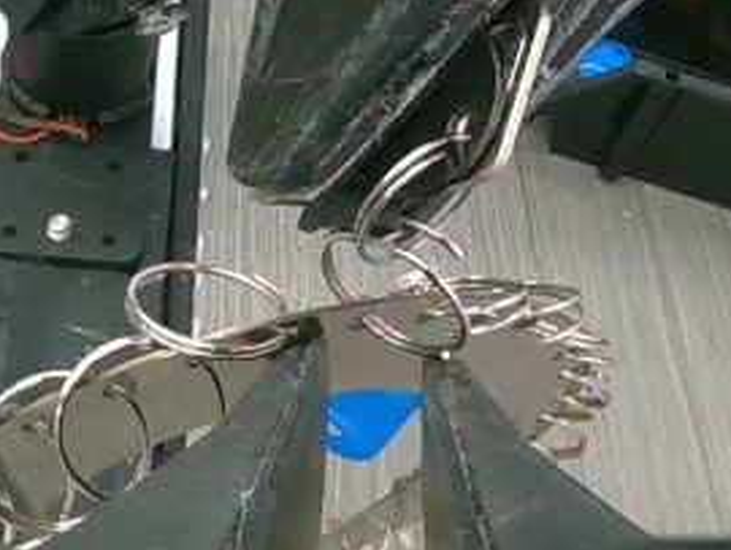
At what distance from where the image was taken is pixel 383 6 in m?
0.11

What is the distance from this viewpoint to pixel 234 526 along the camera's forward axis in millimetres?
87

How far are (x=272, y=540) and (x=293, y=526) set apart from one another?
0.073 feet

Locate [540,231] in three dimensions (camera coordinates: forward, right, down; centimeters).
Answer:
(52.1, 8.6, -2.1)

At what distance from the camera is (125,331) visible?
43.8 cm

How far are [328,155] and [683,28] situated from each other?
1.709ft

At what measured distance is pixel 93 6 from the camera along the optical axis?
0.39 metres

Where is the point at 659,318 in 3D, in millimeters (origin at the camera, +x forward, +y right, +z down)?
(508, 142, 21)

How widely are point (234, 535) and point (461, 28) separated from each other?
0.199ft

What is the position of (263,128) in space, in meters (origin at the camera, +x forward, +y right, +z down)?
(0.127, -0.012, -0.018)

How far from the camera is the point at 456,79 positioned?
0.12 meters

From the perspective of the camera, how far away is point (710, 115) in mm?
499

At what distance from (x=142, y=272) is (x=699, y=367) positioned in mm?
260

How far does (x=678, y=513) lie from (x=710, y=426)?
4.9 centimetres

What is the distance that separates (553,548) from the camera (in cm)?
8.0

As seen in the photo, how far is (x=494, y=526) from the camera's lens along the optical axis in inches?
3.38

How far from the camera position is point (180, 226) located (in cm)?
47.4
